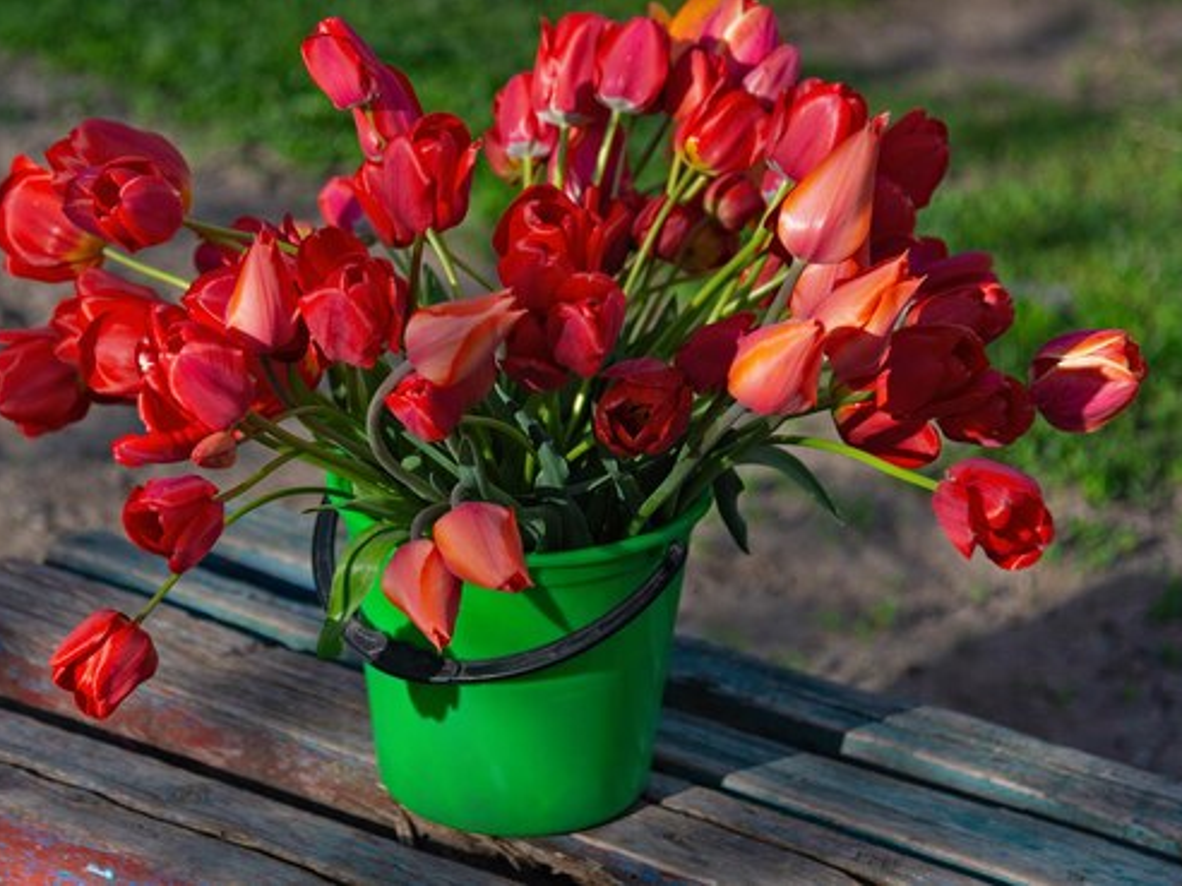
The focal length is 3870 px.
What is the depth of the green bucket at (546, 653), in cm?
251.7
